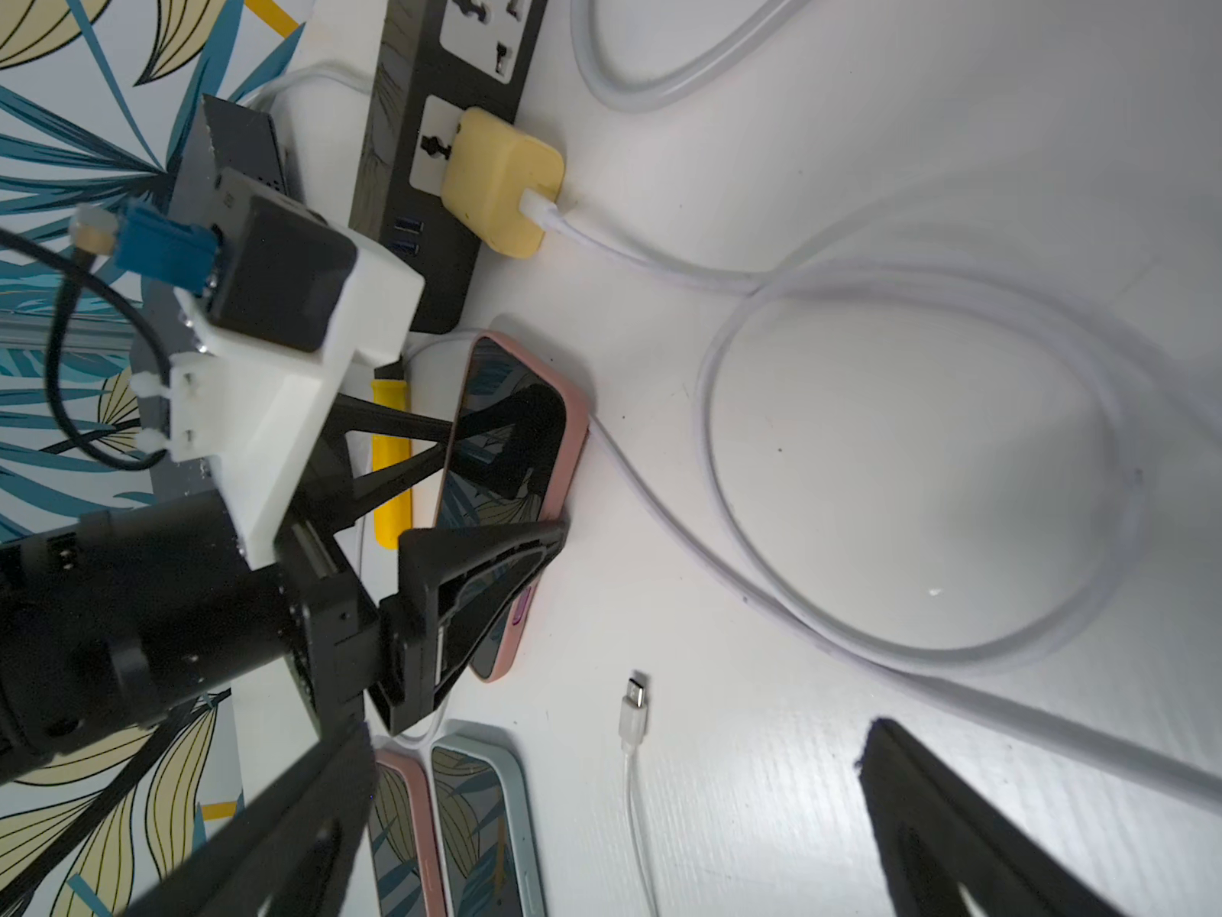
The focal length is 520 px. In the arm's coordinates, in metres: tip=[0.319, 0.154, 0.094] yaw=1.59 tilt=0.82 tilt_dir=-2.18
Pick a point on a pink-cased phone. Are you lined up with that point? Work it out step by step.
Pink-cased phone: at (577, 406)
Spot straight below the gripper: (795, 630)
Error right in the picture: about -0.084 m
Error up in the picture: about 0.066 m
Picture right, in the arm's axes = (cos(yaw), sin(yaw)) = (cos(1.59), sin(1.59)) = (-0.019, 1.000)
Picture up, in the arm's axes = (-sin(yaw), cos(yaw)) = (-1.000, -0.019)
Move = error right * picture right + error up * picture up = -0.084 * (-0.019, 1.000) + 0.066 * (-1.000, -0.019) = (-0.064, -0.085) m
Target = tip + move = (0.319, 0.154) + (-0.064, -0.085) = (0.255, 0.069) m
Length of the move = sqrt((-0.064)^2 + (-0.085)^2) = 0.106 m
Lined up (within 0.02 m)? 0.106 >= 0.02, so no
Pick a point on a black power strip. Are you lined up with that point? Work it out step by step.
Black power strip: at (455, 52)
Spot straight below the gripper: (795, 630)
Error right in the picture: about -0.126 m
Error up in the picture: about 0.198 m
Picture right, in the arm's axes = (cos(yaw), sin(yaw)) = (cos(1.59), sin(1.59)) = (-0.019, 1.000)
Picture up, in the arm's axes = (-sin(yaw), cos(yaw)) = (-1.000, -0.019)
Move = error right * picture right + error up * picture up = -0.126 * (-0.019, 1.000) + 0.198 * (-1.000, -0.019) = (-0.196, -0.130) m
Target = tip + move = (0.319, 0.154) + (-0.196, -0.130) = (0.123, 0.024) m
Length of the move = sqrt((-0.196)^2 + (-0.130)^2) = 0.235 m
Lined up (within 0.02 m)? 0.235 >= 0.02, so no
